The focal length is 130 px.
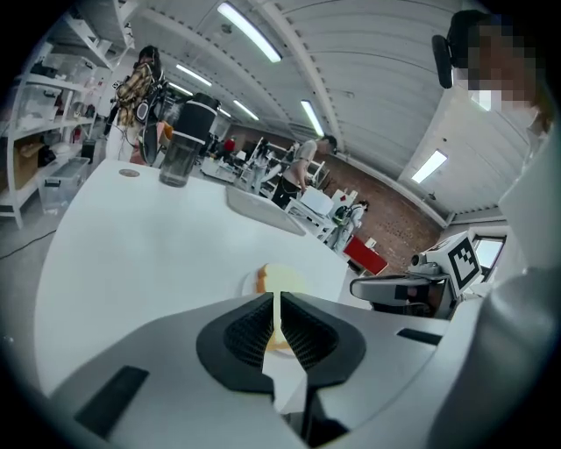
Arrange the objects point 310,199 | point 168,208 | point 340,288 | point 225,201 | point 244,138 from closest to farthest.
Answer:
point 168,208
point 340,288
point 225,201
point 310,199
point 244,138

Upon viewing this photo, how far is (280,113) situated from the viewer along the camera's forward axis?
11.835 feet

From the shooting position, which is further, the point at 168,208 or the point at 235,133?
the point at 235,133

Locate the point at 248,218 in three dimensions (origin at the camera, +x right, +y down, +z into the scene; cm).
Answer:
(-9.6, -2.1, 41.2)

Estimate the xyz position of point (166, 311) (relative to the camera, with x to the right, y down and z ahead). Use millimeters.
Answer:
(-115, 89, 98)

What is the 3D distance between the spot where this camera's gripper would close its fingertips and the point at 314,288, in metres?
0.206

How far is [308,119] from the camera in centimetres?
333.8

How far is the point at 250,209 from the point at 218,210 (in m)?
0.143

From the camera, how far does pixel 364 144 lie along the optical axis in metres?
2.814

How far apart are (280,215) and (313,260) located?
315 millimetres

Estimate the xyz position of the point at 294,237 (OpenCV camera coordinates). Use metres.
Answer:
(0.057, 0.045, 0.499)

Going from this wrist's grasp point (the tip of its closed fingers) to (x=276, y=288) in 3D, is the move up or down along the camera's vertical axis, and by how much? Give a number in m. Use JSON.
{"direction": "down", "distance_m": 0.034}

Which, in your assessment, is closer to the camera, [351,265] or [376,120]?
[376,120]

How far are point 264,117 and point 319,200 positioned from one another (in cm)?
502.3

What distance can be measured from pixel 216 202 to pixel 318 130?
11.956 feet

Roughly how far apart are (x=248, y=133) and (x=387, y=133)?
5.732 metres

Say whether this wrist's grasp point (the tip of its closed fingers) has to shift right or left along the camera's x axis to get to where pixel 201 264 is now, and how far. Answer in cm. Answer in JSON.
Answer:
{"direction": "left", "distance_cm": 12.4}

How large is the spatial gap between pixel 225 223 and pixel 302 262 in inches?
9.18

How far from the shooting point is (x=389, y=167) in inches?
111.92

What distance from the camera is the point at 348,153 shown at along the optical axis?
3.788 metres

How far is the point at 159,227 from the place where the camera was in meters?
0.180

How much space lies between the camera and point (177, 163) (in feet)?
0.909

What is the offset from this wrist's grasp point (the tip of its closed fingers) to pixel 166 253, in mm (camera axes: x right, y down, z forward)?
(-168, -13, 43)

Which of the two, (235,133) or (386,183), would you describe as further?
(235,133)

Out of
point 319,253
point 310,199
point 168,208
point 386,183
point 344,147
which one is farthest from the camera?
point 344,147

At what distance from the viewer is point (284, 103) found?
10.048 ft

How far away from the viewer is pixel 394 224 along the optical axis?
3025 mm
